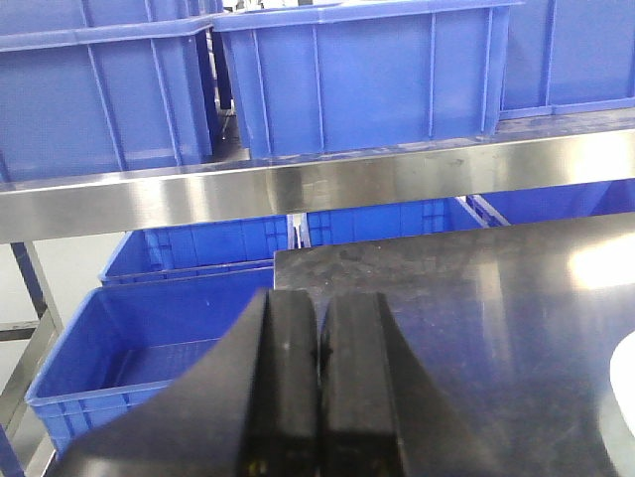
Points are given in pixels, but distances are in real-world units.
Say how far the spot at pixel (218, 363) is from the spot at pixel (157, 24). 50.8cm.
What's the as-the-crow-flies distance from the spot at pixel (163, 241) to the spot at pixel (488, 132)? 89.3cm.
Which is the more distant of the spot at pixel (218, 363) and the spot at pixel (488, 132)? The spot at pixel (488, 132).
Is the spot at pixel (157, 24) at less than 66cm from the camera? Yes.
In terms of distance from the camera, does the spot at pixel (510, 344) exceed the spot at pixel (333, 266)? No.
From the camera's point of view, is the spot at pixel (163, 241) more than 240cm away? No.
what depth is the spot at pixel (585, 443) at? 31.6cm.
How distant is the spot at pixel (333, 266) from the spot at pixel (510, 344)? 19.6cm.
